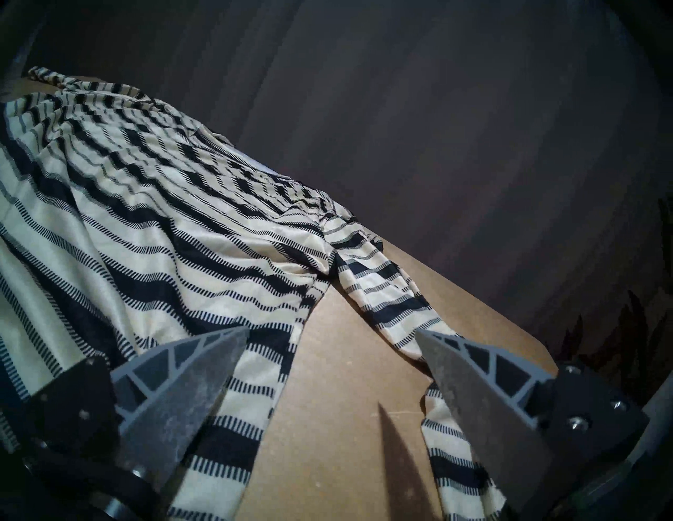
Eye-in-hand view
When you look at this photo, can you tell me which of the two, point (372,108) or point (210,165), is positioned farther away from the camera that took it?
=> Point (372,108).
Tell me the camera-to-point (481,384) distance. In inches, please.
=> 2.7 inches.
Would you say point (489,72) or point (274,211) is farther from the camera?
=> Point (489,72).
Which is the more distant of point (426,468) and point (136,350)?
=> Point (426,468).
